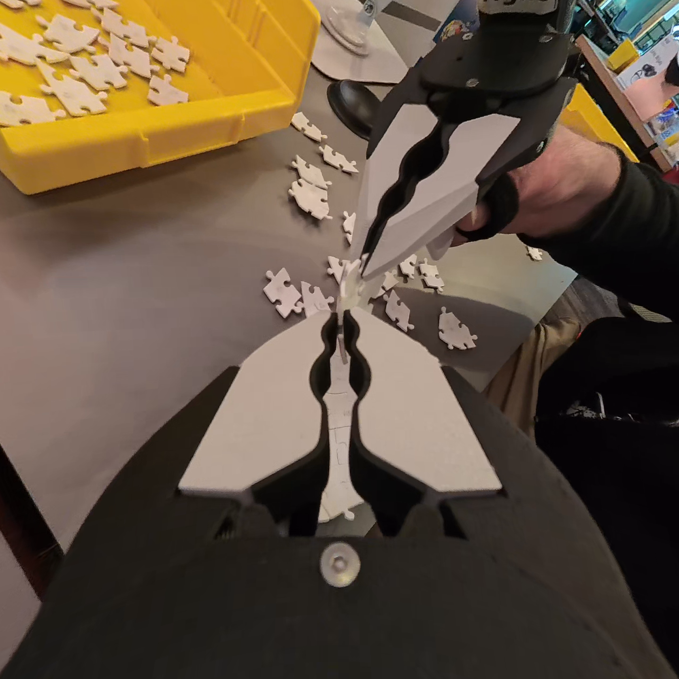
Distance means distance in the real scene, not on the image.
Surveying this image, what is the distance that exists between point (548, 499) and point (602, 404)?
34.5 centimetres

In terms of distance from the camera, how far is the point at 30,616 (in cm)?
14.3

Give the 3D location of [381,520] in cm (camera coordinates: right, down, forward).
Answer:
(3.1, 12.9, 23.5)

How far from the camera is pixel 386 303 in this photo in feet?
1.004

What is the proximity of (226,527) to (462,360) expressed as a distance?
31.5 cm

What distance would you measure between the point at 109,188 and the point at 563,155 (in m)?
0.288

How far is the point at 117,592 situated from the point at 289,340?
70 mm

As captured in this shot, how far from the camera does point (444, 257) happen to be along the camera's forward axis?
1.272ft

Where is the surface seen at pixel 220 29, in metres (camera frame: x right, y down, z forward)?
(-0.095, -0.250, 0.261)

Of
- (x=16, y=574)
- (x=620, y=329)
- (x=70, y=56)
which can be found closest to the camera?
(x=16, y=574)

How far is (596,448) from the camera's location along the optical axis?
1.013 feet

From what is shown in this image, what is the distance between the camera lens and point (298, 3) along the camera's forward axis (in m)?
0.226

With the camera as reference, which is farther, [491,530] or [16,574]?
[16,574]

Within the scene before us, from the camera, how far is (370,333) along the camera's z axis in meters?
0.109

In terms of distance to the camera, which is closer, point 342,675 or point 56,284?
point 342,675

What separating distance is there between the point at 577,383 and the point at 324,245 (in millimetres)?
306

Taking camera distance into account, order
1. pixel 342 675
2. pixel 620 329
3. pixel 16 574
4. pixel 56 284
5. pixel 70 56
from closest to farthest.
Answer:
1. pixel 342 675
2. pixel 16 574
3. pixel 56 284
4. pixel 70 56
5. pixel 620 329

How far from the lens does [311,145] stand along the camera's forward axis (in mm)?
335

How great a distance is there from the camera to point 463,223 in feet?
0.604

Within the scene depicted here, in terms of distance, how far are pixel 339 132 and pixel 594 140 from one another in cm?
56.6

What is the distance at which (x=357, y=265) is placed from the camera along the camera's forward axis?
0.148 meters

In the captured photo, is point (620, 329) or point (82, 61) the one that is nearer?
point (82, 61)

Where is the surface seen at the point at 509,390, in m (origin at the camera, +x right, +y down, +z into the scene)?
(0.224, 0.066, 0.427)
